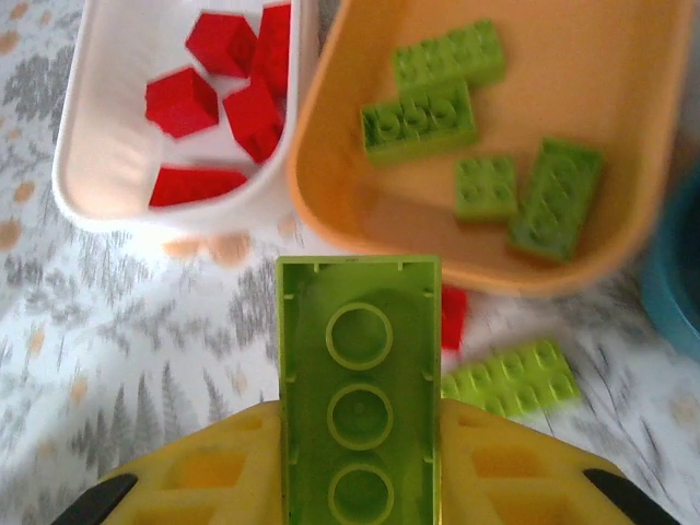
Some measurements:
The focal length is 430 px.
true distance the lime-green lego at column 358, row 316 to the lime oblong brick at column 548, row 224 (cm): 17.1
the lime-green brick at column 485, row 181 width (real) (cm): 3.1
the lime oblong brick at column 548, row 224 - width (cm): 3.2
